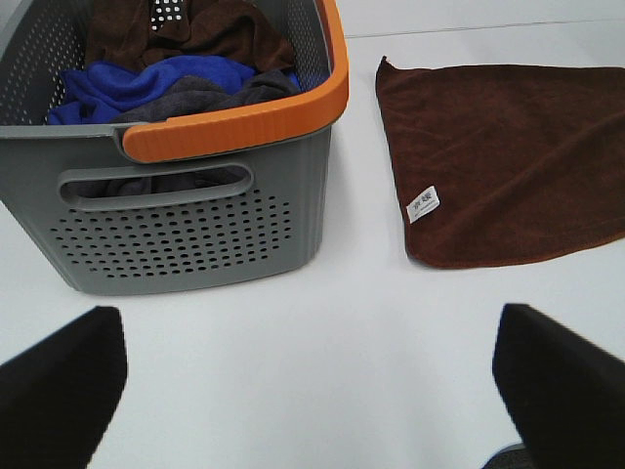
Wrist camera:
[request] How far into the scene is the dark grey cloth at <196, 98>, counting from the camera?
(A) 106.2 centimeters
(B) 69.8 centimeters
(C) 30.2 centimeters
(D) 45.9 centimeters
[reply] (D)
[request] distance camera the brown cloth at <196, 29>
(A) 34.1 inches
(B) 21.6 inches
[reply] (B)
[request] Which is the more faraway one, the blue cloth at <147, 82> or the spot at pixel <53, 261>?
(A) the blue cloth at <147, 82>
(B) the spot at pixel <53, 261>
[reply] (A)
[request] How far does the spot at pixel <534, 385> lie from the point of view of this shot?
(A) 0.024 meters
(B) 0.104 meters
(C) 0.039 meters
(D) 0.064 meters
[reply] (B)
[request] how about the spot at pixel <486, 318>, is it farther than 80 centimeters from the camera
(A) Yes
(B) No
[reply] (B)
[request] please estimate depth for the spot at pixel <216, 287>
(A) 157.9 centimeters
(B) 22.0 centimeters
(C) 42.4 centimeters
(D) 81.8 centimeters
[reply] (C)
